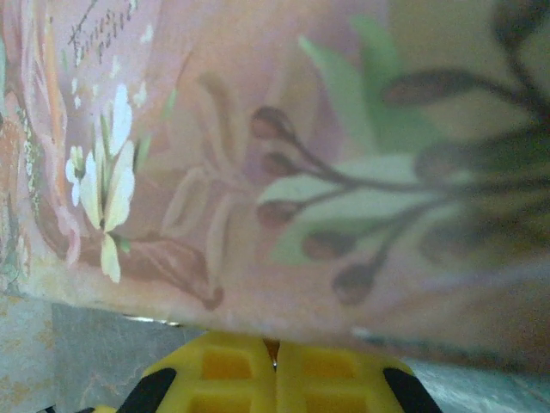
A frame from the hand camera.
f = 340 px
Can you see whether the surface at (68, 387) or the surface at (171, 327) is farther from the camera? The surface at (68, 387) is further away.
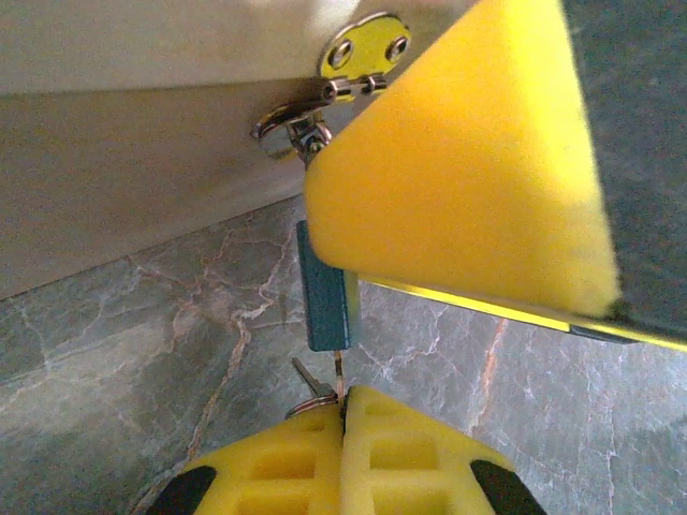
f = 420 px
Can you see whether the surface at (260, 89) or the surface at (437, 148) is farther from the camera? The surface at (260, 89) is further away.
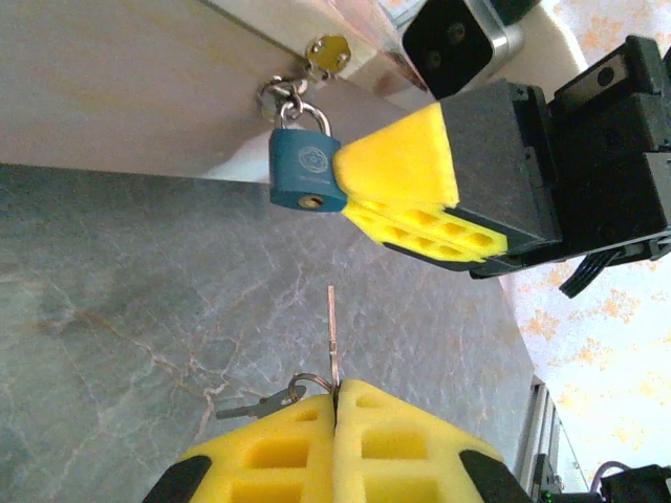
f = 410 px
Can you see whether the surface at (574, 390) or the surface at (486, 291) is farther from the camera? The surface at (574, 390) is further away.
